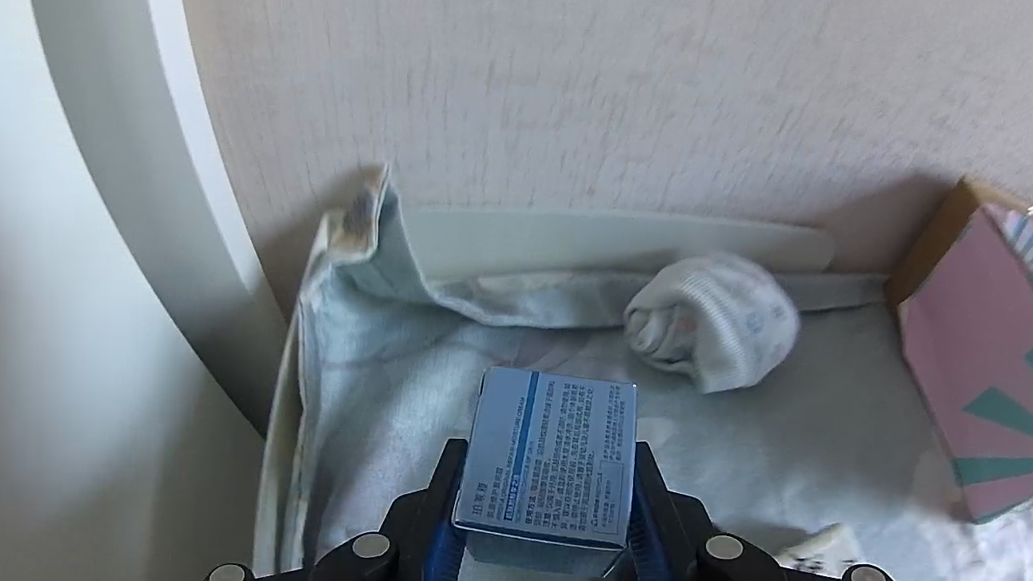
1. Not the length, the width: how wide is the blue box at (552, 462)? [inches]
1.4 inches
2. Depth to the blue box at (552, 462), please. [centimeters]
10.2 centimeters
